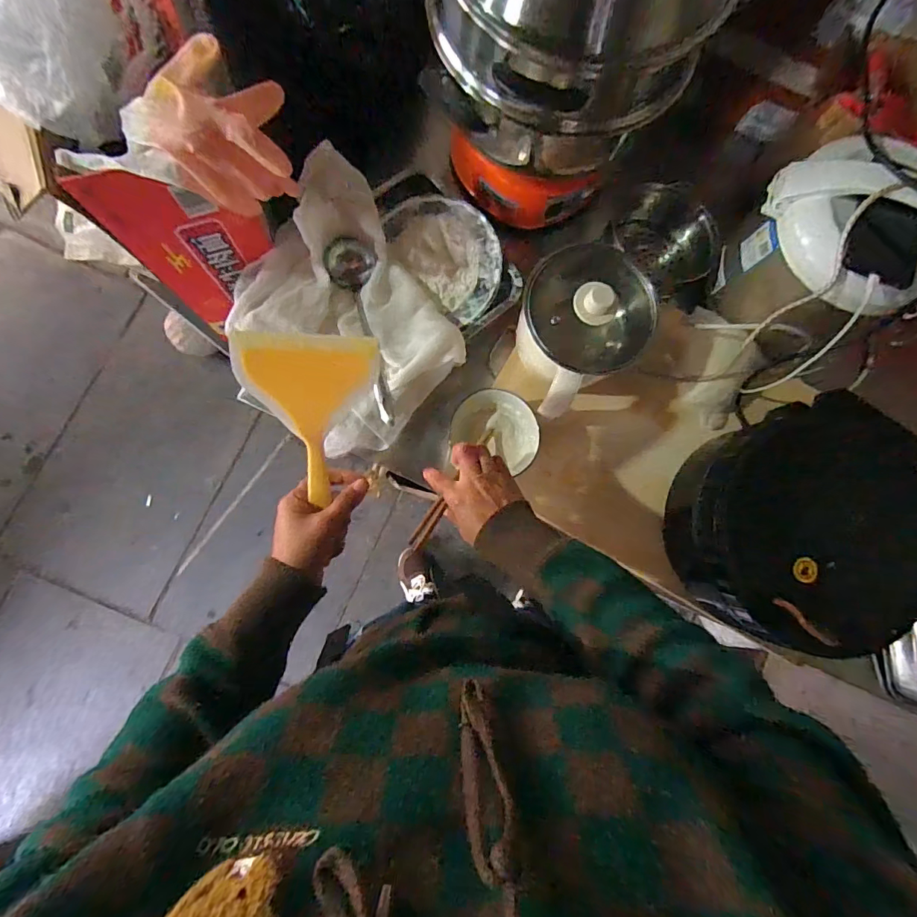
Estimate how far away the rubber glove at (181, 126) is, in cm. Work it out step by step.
Edge pixels: (207, 34), (72, 170)
True size ~ 19.8 cm
Apparent size = sqrt((207 - 72)**2 + (170 - 34)**2) = 192 px
Focal length ~ 450 px
Distance = focal length * true size / apparent size = 450 * 19.8 / 192 = 46.4 cm
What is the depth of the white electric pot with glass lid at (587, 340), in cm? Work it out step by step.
Edge pixels: (521, 363), (643, 274)
True size ~ 19.7 cm
Apparent size = sqrt((643 - 521)**2 + (363 - 274)**2) = 151 px
Distance = focal length * true size / apparent size = 450 * 19.7 / 151 = 58.7 cm
